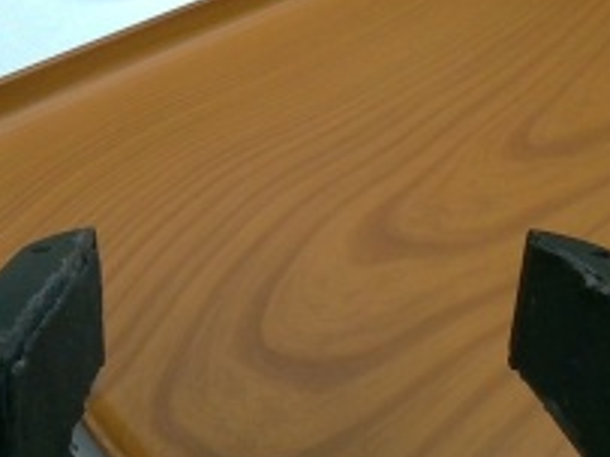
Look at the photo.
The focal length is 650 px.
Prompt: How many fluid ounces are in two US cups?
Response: Two US cups hold 16 US fluid ounces.

Prompt: Give me the depth of the surface at (x=605, y=49).
Response: 290 millimetres

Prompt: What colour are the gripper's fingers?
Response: The gripper's fingers are black or very dark grey.

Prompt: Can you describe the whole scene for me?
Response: A brown surface with a curving wood-grain pattern fills most of the view. Two dark, worn gripper fingers reach in from the left and right sides, with an open gap between them. A pale, bright area shows in the top left corner beyond the surface's edge.

Prompt: which one is more distant the spot seen at (x=458, y=172) or the surface at (x=142, y=410)
Response: the spot seen at (x=458, y=172)

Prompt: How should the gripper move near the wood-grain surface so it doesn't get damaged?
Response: Move slowly and avoid scraping it.

